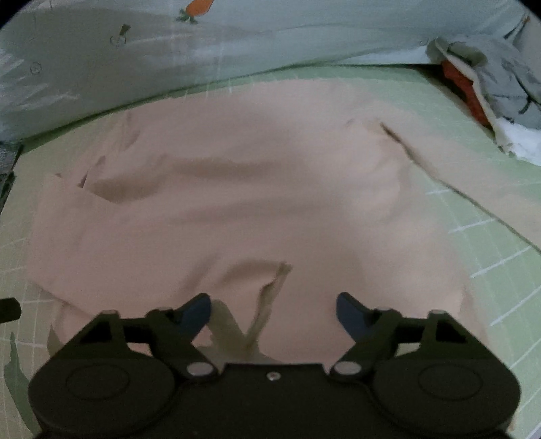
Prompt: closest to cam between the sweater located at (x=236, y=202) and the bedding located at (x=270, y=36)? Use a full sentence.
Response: The sweater located at (x=236, y=202) and the bedding located at (x=270, y=36) differ in depth, and the closer of them is the sweater.

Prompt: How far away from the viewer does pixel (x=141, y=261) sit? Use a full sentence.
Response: Pixel (x=141, y=261) appears at a camera distance of 17.8 cm.

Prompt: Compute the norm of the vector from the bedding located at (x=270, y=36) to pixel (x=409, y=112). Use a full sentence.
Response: As the crow flies, the bedding located at (x=270, y=36) to pixel (x=409, y=112) is 24.4 cm.

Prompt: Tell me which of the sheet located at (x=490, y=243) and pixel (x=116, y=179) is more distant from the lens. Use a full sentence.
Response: Between the sheet located at (x=490, y=243) and pixel (x=116, y=179), the greater distance from the camera belongs to pixel (x=116, y=179).

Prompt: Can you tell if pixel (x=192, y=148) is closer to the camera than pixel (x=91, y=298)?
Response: No.

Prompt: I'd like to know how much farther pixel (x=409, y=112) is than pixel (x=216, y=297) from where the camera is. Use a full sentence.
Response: The depth of pixel (x=409, y=112) minus the depth of pixel (x=216, y=297) comes out to 14.6 cm.

